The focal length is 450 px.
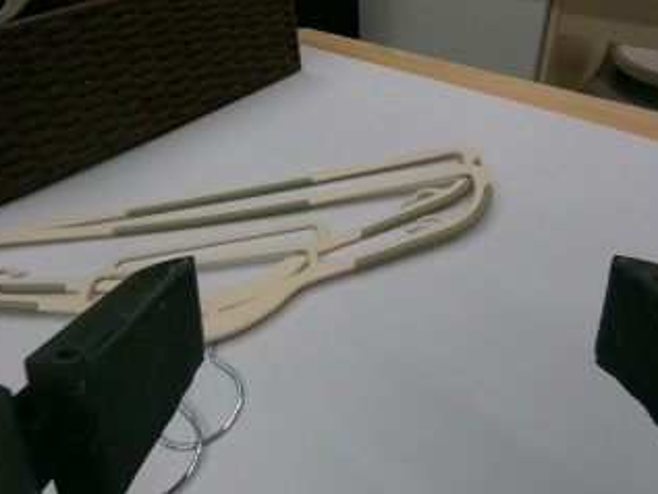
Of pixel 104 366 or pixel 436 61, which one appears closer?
pixel 104 366

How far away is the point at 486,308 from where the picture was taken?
0.830 feet

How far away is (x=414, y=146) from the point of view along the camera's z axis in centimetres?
38.9

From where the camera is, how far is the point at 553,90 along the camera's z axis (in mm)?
477

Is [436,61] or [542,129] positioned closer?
[542,129]

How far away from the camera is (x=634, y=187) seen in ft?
1.030

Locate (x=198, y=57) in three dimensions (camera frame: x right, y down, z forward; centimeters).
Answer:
(-12.6, -18.5, 44.6)

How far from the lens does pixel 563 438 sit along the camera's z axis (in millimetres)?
195

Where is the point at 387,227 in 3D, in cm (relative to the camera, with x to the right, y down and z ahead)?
(4.1, -1.4, 31.3)

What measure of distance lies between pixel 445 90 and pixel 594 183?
198 mm

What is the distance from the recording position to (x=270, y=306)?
273 millimetres

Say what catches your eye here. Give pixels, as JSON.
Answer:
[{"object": "hangers", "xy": [231, 221]}]

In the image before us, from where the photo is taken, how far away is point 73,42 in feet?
1.224

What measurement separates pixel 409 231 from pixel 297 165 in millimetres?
130

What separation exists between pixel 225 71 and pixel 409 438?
15.91 inches

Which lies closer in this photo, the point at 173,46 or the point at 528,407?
the point at 528,407

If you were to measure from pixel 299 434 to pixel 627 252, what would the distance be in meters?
0.226

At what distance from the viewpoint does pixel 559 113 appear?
0.403 metres
